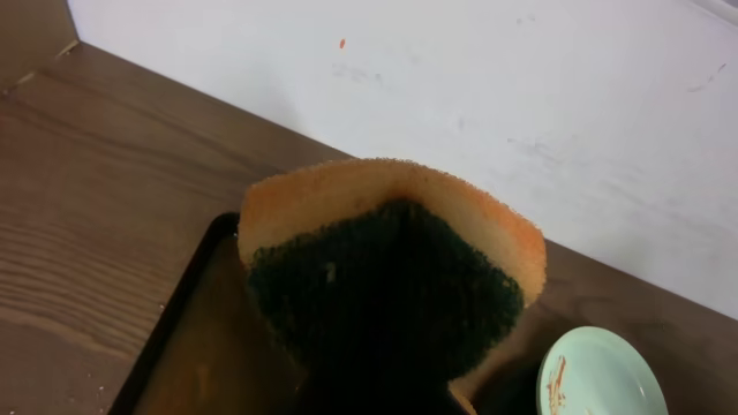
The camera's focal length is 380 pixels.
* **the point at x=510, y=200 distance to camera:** 567 millimetres.
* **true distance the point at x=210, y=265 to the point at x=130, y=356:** 111 millimetres.
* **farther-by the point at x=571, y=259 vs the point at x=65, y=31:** 117 millimetres.
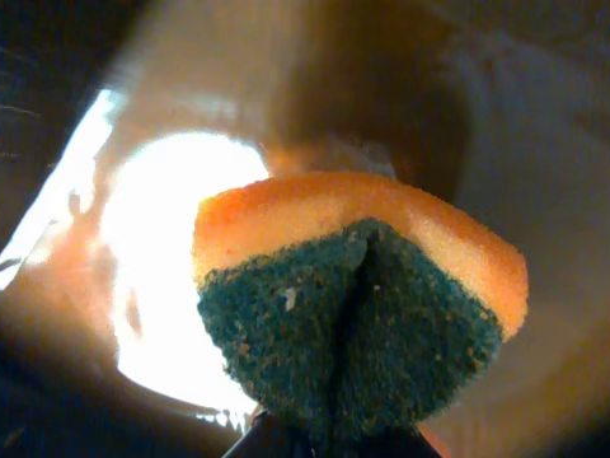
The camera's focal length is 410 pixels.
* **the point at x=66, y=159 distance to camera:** 121 millimetres.
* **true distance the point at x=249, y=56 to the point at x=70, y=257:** 85 millimetres.
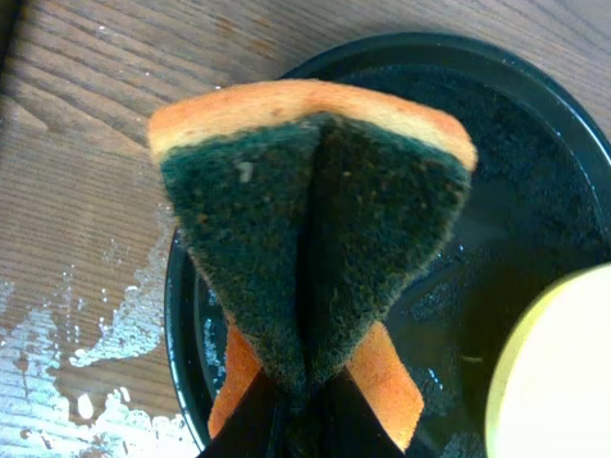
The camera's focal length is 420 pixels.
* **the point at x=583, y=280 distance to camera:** 293 millimetres.
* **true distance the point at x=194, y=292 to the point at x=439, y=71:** 230 millimetres.
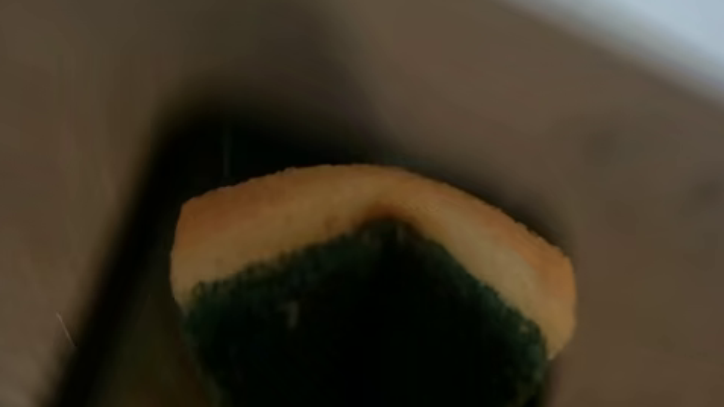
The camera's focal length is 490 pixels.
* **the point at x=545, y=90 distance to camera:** 318 millimetres.
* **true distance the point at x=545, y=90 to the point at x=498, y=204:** 89 millimetres.
